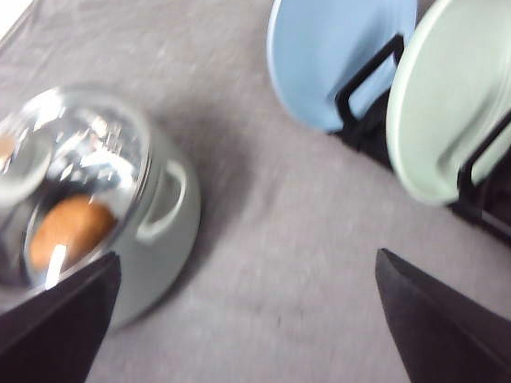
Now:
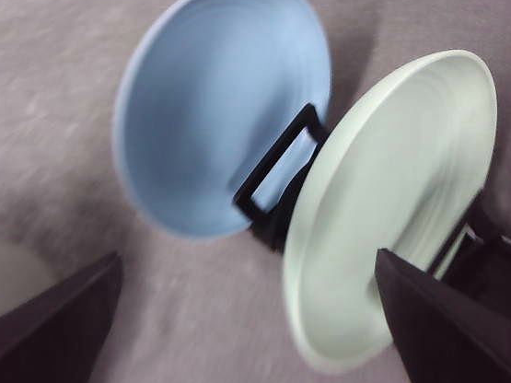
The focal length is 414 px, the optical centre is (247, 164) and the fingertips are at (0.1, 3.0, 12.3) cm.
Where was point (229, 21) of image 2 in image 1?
out of view
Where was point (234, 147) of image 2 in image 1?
[336, 67]
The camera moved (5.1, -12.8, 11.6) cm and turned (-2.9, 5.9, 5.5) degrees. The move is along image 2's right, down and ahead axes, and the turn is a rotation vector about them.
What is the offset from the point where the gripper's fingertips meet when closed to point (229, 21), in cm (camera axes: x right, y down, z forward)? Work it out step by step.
Match in image 1: out of view, so can't triangulate
Estimated depth ≈ 30.1 cm
Right of the camera = (x - centre x) × depth / focal length = (229 - 247) × 30.1 / 414 = -1.3 cm
Down from the camera = (y - centre y) × depth / focal length = (21 - 164) × 30.1 / 414 = -10.4 cm
Offset = (right, down, depth) - fingertips = (-1.3, -10.4, 30.1) - (0.1, 3.0, 12.3) = (-1.4, -13.4, 17.8) cm
Between the fingers? no
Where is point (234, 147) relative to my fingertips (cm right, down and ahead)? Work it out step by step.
Match in image 1: (336, 67)
Lens distortion: small
With the camera's turn undone = (336, 67) rotated by (2.9, -5.9, -5.5) degrees = (283, 40)
Shift in y = 40 - 147 = -107 px
Pixels from centre = 40 - 164 = -124 px
Depth = (focal length × move down - pixels from centre × move ahead) / shift = (414 × (-12.8) - (-124) × 11.6) / (-107) = (-5299.2 - (-1438.4)) / (-107) = -3860.8 / (-107) = 36.1 cm
Right of the camera = (x - centre x) × depth / focal length = (234 - 247) × 36.1 / 414 = -1.1 cm
Down from the camera = (y - centre y) × depth / focal length = (147 - 164) × 36.1 / 414 = -1.5 cm
Offset = (right, down, depth) - fingertips = (-1.1, -1.5, 36.1) - (0.1, 3.0, 12.3) = (-1.2, -4.5, 23.8) cm
Between the fingers? no
